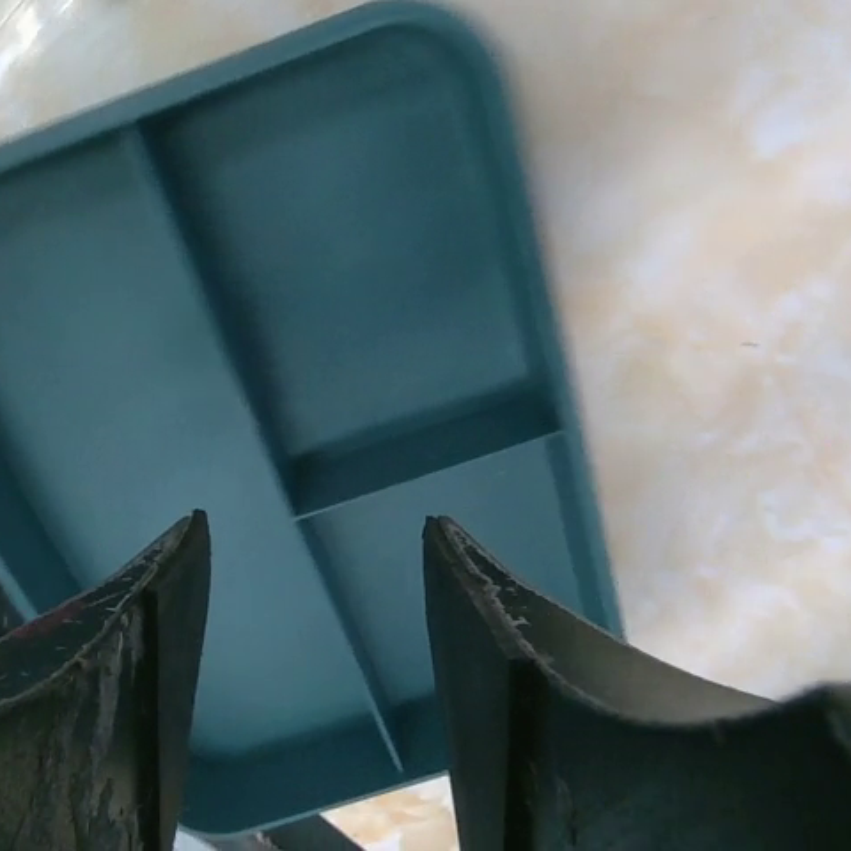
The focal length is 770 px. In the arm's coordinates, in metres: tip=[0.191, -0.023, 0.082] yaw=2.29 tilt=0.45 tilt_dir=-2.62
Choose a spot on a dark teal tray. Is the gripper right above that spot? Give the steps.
Dark teal tray: pixel (187, 309)
Going straight down, the gripper lands at: (294, 399)
Offset right in the image ≈ -0.027 m
Offset up in the image ≈ 0.027 m
Image right, in the arm's axes = (cos(yaw), sin(yaw)) = (cos(2.29), sin(2.29)) = (-0.659, 0.752)
Image up, in the arm's axes = (-sin(yaw), cos(yaw)) = (-0.752, -0.659)
Move = offset right * image right + offset up * image up = -0.027 * (-0.659, 0.752) + 0.027 * (-0.752, -0.659) = (-0.003, -0.038) m
Target = tip + move = (0.191, -0.023) + (-0.003, -0.038) = (0.188, -0.061) m
Length of the move = sqrt((-0.003)^2 + (-0.038)^2) = 0.038 m
Lined up (within 0.02 m)? 0.038 >= 0.02, so no
